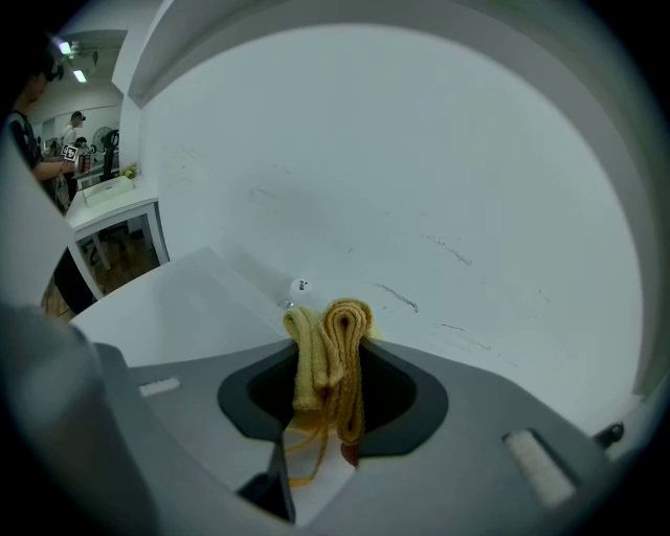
* **d(the folded yellow cloth at (337, 320), the wall at (419, 157)) (meters):** 0.188
* **camera proximity point (384, 365) vs the wall at (419, 157):** point (384, 365)
* **deeper object, point (306, 330) vs point (428, 251):** point (428, 251)
* **estimated depth of the folded yellow cloth at (337, 320) (meters):** 0.096
* **lens-to-point (338, 190) distance (meters):** 0.200
* **estimated depth of point (314, 315) (meters):** 0.100
* **depth of point (308, 397) (meters):** 0.072
